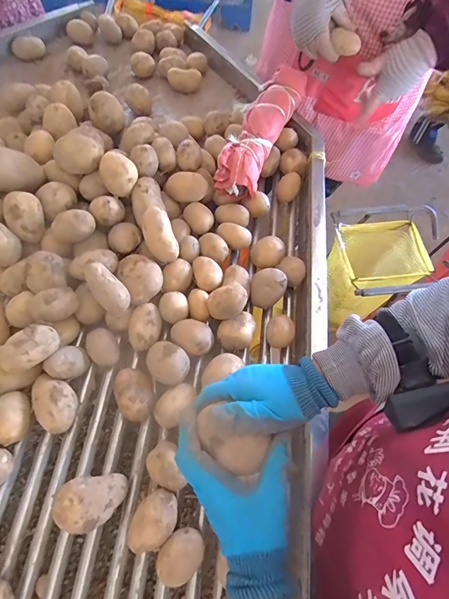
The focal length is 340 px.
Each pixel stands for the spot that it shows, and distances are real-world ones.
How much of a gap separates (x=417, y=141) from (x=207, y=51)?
1.567 metres

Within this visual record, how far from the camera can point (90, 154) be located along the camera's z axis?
1.850 ft

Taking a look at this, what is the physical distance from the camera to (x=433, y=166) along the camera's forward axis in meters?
1.887

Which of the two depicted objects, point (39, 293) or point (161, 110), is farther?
point (161, 110)

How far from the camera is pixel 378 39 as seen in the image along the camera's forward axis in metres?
0.735

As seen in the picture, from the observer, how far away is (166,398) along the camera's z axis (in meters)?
0.482

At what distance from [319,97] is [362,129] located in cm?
15.2

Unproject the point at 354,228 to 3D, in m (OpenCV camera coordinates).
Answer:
(0.297, -0.164, 0.781)

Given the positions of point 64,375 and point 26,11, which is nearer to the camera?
point 64,375

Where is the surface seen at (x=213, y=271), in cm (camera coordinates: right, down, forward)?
(-1.9, -4.6, 57.1)

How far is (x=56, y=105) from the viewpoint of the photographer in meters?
0.654

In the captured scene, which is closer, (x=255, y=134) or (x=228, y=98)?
(x=255, y=134)

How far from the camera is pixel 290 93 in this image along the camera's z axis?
717 millimetres

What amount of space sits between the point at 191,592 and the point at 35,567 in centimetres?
19.9

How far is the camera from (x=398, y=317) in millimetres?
329

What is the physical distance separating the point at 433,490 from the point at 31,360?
46.8cm

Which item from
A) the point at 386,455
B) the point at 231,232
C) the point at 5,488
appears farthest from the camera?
the point at 231,232

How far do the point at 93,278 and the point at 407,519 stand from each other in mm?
453

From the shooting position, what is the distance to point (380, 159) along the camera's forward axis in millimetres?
1056

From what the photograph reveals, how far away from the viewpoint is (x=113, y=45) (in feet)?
3.158

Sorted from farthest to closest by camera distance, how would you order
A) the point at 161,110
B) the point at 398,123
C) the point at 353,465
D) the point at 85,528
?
the point at 398,123
the point at 161,110
the point at 85,528
the point at 353,465

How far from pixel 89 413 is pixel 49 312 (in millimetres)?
166

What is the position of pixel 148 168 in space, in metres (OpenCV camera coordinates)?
(-0.137, -0.237, 0.616)
